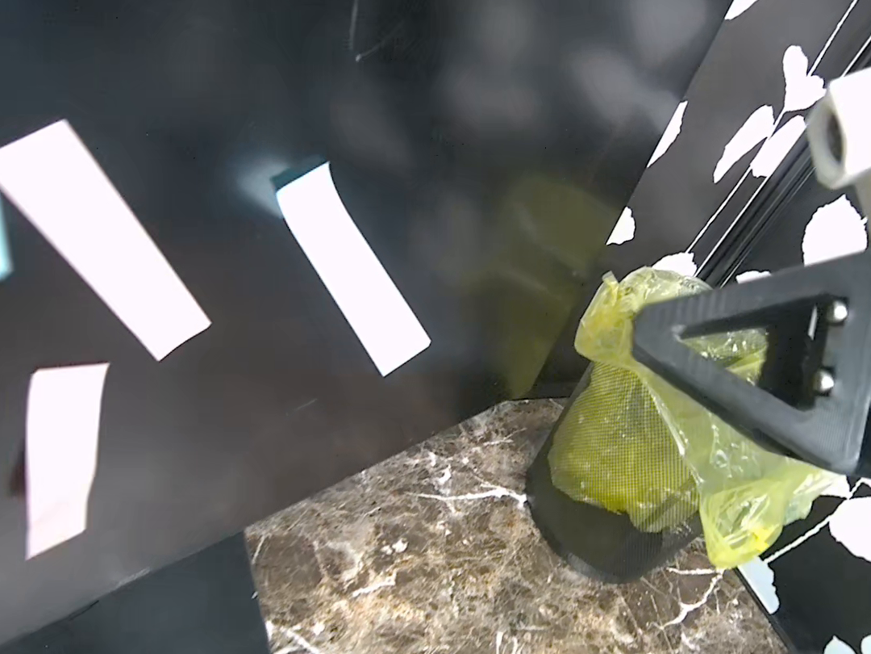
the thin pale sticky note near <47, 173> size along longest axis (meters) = 0.08
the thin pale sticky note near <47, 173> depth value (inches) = 5
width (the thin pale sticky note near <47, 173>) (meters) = 0.02
